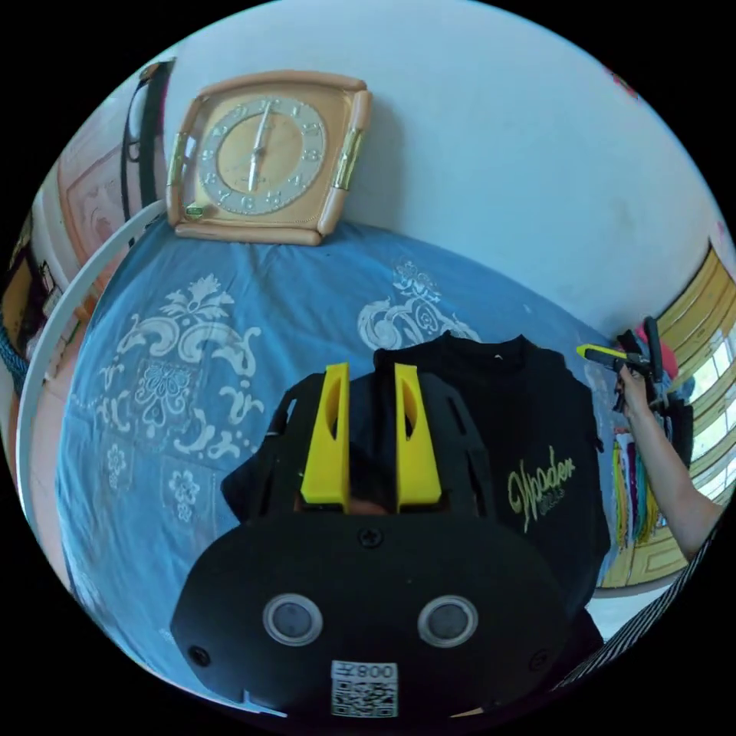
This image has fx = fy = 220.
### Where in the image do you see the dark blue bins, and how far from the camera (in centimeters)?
I can't see the dark blue bins here.

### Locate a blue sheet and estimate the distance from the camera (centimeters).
(x=231, y=322), 30.5 cm

